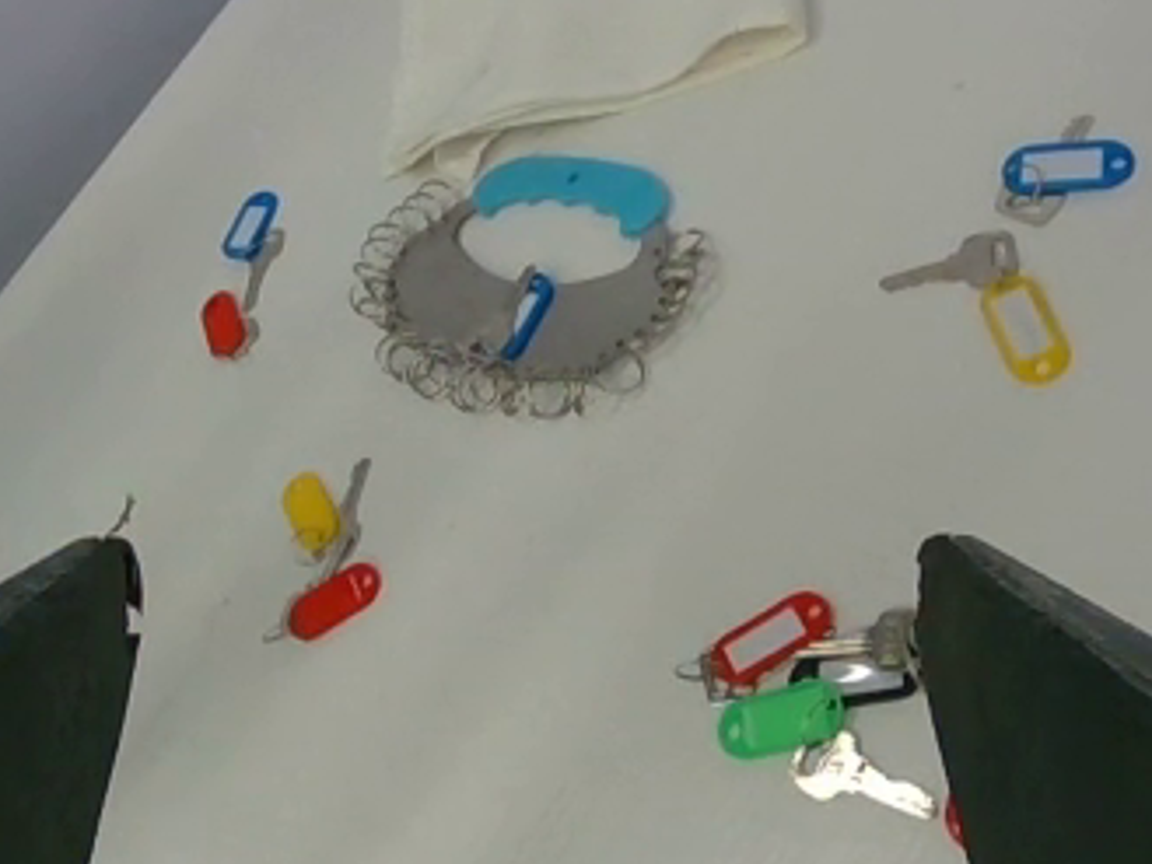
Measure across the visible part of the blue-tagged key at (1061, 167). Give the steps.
Real size ≈ 4.9 cm
Endpoints: (1002, 173), (1134, 160)
Size in the image = √((1134 - 1002)² + (173 - 160)²) = 133 px
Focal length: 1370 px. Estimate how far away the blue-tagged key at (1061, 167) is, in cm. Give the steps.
Depth = focal length × real size / size in the image = 1370 × 4.9 / 133 = 50.5 cm
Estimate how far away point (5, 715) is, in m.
0.111
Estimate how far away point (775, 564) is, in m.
0.520
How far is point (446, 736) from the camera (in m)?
0.557
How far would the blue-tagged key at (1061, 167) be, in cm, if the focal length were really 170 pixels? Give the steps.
Depth = focal length × real size / size in the image = 170 × 4.9 / 133 = 6.3 cm
